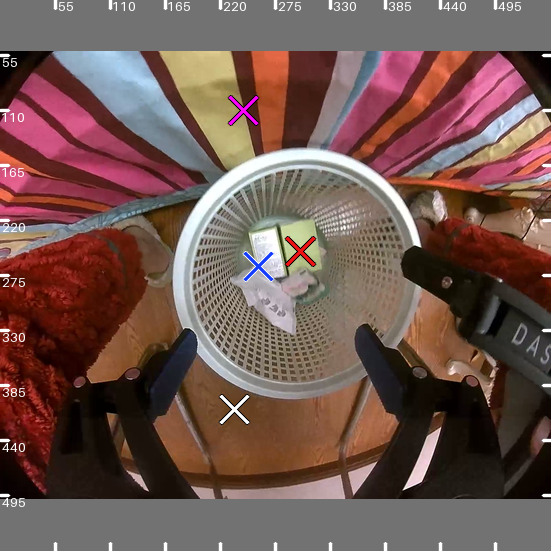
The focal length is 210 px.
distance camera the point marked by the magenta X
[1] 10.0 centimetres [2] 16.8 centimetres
1
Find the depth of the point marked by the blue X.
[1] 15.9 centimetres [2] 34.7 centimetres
2
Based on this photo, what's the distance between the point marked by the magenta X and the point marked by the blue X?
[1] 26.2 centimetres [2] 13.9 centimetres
1
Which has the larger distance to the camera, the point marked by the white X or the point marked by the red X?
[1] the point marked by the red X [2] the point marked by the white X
2
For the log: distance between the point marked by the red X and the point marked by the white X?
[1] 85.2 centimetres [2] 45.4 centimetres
2
